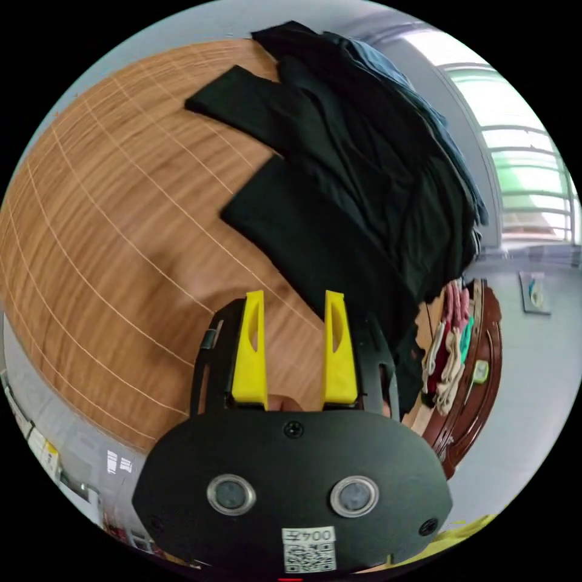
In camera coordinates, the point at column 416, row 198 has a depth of 24.5 centimeters.
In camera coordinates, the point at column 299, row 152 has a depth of 20.6 centimeters.
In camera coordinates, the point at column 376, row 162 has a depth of 21.9 centimeters.
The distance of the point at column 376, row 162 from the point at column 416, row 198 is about 10.7 centimeters.
